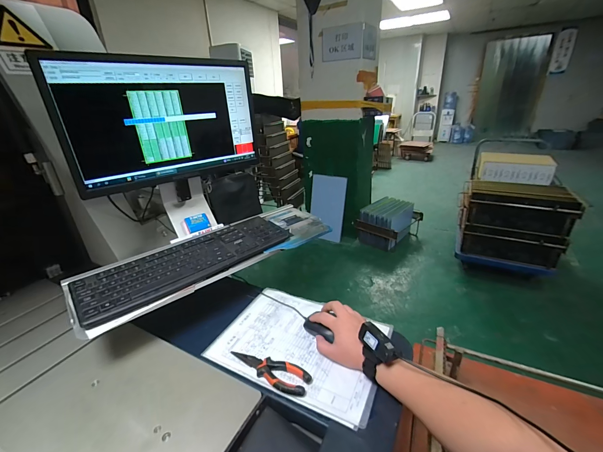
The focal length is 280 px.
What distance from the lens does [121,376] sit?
19.33 inches

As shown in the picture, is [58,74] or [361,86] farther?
[361,86]

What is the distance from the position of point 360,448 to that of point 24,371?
612mm

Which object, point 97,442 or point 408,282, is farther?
point 408,282

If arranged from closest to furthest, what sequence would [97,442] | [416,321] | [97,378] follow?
[97,442] < [97,378] < [416,321]

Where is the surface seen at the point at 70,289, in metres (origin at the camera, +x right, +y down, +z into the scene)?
(-0.431, 0.118, 0.526)

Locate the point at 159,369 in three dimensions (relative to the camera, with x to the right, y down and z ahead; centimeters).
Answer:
(-24.9, 25.1, 49.4)

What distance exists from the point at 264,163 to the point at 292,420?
2.492 meters

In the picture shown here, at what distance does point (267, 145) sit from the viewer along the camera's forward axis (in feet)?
8.599

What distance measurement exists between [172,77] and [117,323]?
20.44 inches

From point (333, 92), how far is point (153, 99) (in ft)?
6.467

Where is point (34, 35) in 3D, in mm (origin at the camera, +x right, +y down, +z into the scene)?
(-717, -513, 758)

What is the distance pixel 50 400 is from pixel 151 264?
0.862 feet

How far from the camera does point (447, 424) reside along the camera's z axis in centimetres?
34.4

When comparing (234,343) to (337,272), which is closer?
(234,343)

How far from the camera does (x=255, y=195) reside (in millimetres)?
2767

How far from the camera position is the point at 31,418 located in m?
0.438

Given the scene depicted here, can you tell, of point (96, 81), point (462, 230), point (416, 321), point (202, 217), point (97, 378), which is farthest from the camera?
point (462, 230)

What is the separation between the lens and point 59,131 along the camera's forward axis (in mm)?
527

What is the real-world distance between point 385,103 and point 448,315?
1633 mm

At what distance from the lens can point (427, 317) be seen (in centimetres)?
175.0

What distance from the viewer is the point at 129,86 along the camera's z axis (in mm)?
579

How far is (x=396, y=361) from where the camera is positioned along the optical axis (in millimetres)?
429
